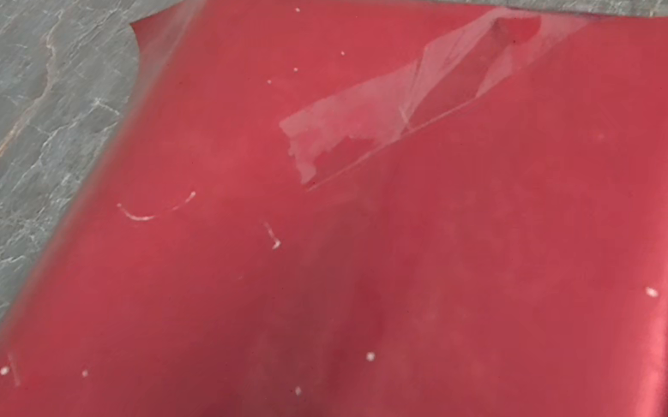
Q: How far away does pixel (496, 255) sit from the point where this was shot? Measure in centimetres.
A: 9.8 cm
Q: How far away does the paper at pixel (389, 276) sit from the point where this was shot? Measure in centimetres.
A: 10.7 cm
Q: How far away does pixel (355, 134) sit from the point where this was shot? Measure in centimetres.
A: 12.3 cm
Q: How far away does pixel (309, 272) sit from the point where this was shot? Measure in centimetres.
A: 11.6 cm
Q: How far away does pixel (364, 258) sit from the point where this was shot? Measure in centimetres.
A: 11.1 cm
Q: How far away does pixel (243, 392) sit from the point where this was shot? Measure in centimetres.
A: 11.4 cm
